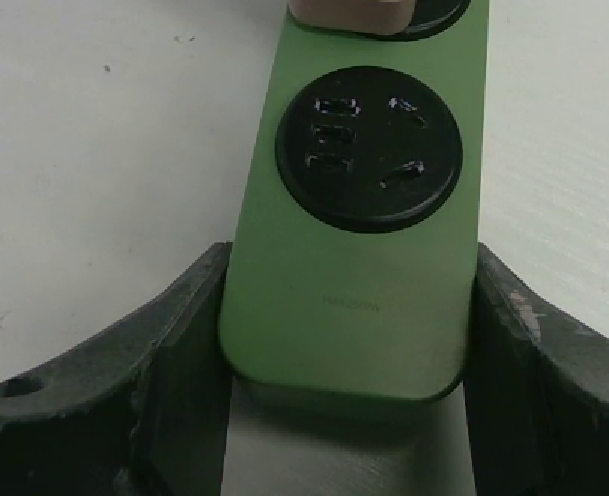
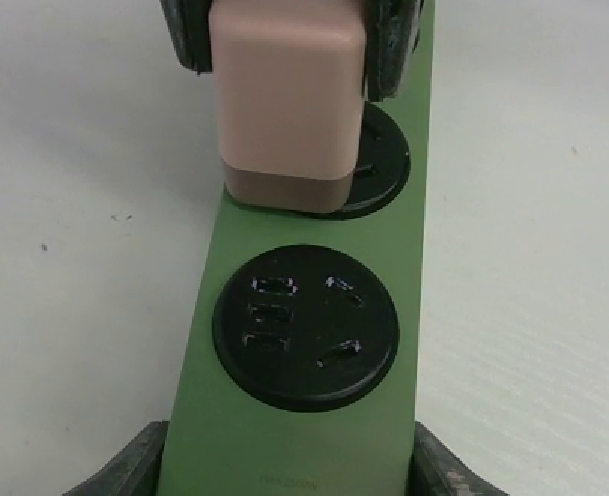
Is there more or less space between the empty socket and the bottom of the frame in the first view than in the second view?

more

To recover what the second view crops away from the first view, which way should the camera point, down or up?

down

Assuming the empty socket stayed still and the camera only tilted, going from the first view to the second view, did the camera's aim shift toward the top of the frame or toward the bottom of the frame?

toward the top of the frame

